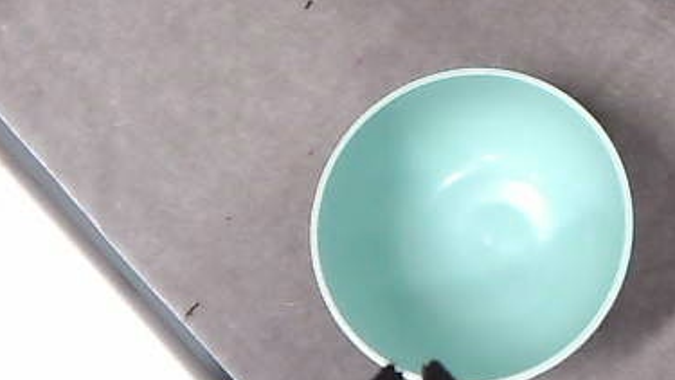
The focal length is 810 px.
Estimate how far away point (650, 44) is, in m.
0.35
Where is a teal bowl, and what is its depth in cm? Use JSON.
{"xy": [472, 220], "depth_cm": 34.5}
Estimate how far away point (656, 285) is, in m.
0.33
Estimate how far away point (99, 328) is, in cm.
38.7
